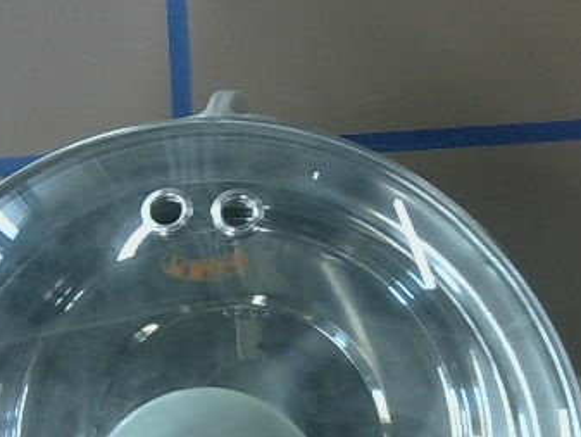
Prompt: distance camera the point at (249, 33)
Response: 40.3 cm

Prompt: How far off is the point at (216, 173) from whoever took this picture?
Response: 26.8 cm

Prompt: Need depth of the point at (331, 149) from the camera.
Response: 26.2 cm

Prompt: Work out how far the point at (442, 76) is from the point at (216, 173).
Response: 17.3 cm

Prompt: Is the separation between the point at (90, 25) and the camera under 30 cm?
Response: no

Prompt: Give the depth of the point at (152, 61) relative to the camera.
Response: 40.3 cm

